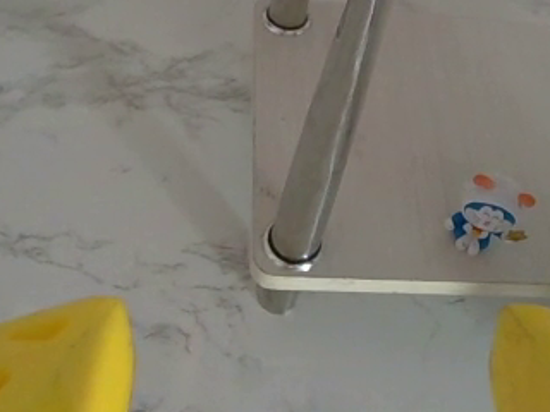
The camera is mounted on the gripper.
[request] Checking: how far is pixel [531, 26] from my camera right now in cm? Number only.
[reply] 45.4
[request] Depth check: is pixel [121, 294] in front of pixel [258, 270] from the camera's point of view? Return a boolean.
[reply] False
[request] does the camera sit more than 20 centimetres from pixel [287, 133]
Return a boolean.
[reply] True
[request] Pixel [408, 385] to pixel [531, 26], how far in cm? Number only.
[reply] 25.9
[request] Depth to pixel [305, 260], please. [cm] Number only.
[reply] 33.3
